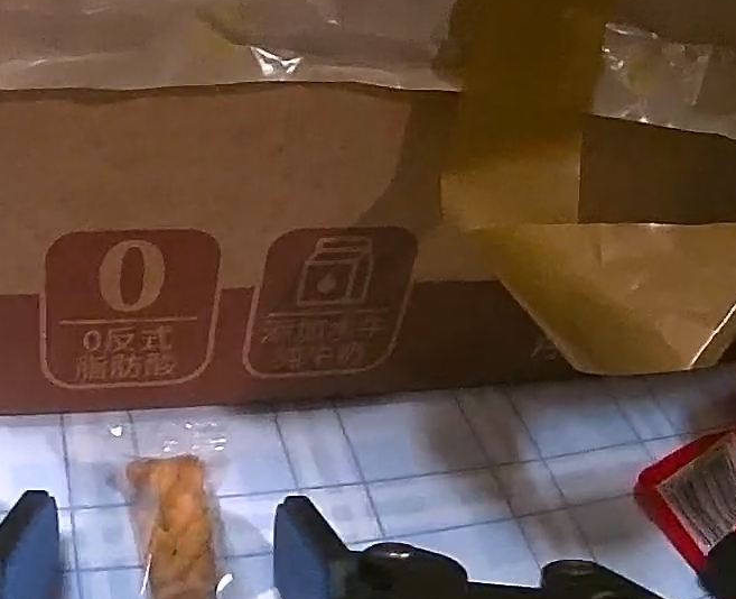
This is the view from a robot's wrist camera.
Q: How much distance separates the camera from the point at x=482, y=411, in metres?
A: 0.224
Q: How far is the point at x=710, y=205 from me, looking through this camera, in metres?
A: 0.192
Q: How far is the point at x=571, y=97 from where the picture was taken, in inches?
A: 6.5
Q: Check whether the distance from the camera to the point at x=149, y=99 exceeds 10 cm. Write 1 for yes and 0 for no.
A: 1
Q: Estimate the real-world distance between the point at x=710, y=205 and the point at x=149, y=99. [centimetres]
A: 13.2
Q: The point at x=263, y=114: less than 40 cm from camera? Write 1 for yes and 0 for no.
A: 1
